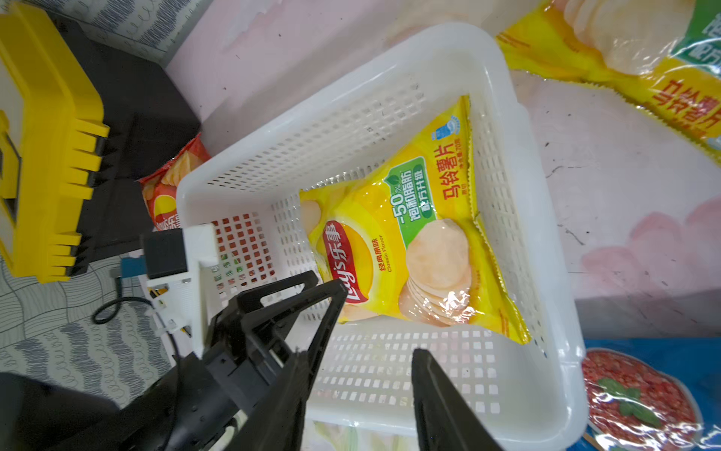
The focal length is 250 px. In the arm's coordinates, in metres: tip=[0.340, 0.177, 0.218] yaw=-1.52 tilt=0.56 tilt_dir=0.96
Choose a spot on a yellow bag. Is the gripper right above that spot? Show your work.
Yellow bag: at (396, 237)
Where the gripper would land: (425, 271)
Gap right in the image ≈ -0.025 m
Gap up in the image ≈ 0.022 m
Image right, in the arm's axes = (cos(yaw), sin(yaw)) = (cos(-1.52), sin(-1.52)) = (0.051, -0.999)
Image up, in the arm's axes = (-sin(yaw), cos(yaw)) = (0.999, 0.051)
Move = gap right * image right + gap up * image up = -0.025 * (0.051, -0.999) + 0.022 * (0.999, 0.051) = (0.021, 0.026) m
Goal = tip + move = (0.340, 0.177) + (0.021, 0.026) = (0.361, 0.203) m
Length of the move = sqrt(0.021^2 + 0.026^2) = 0.033 m
Lined up (within 0.02 m)? 0.033 >= 0.02, so no
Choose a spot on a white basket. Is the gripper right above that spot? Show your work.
White basket: at (336, 135)
Where the gripper would land: (425, 271)
Gap right in the image ≈ -0.092 m
Gap up in the image ≈ 0.107 m
Image right, in the arm's axes = (cos(yaw), sin(yaw)) = (cos(-1.52), sin(-1.52)) = (0.051, -0.999)
Image up, in the arm's axes = (-sin(yaw), cos(yaw)) = (0.999, 0.051)
Move = gap right * image right + gap up * image up = -0.092 * (0.051, -0.999) + 0.107 * (0.999, 0.051) = (0.102, 0.097) m
Goal = tip + move = (0.340, 0.177) + (0.102, 0.097) = (0.442, 0.274) m
Length of the move = sqrt(0.102^2 + 0.097^2) = 0.141 m
Lined up (within 0.02 m)? 0.141 >= 0.02, so no
